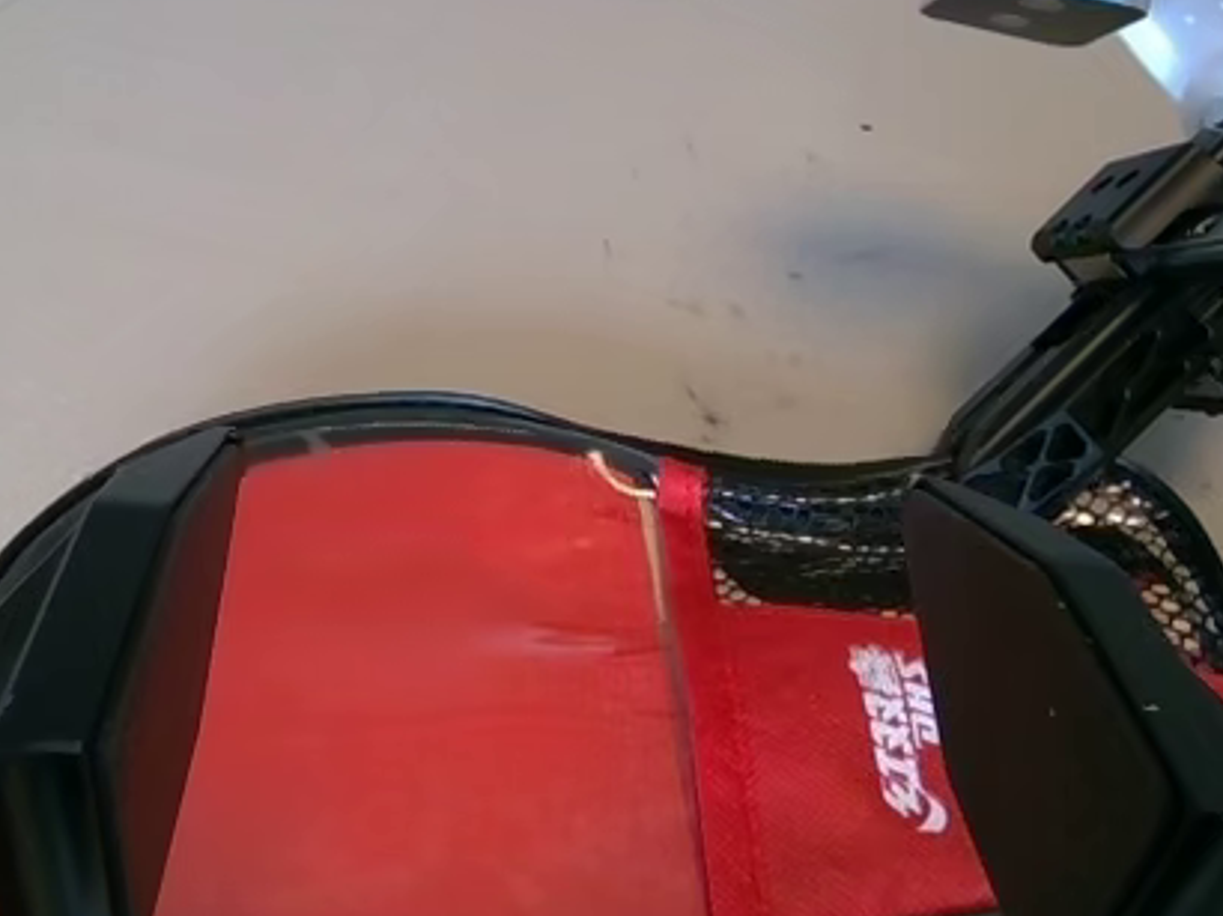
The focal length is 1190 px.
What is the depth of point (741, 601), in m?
0.25
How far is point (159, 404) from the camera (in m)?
0.32
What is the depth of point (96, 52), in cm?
46.1
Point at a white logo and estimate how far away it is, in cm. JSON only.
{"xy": [902, 720], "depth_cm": 22.7}
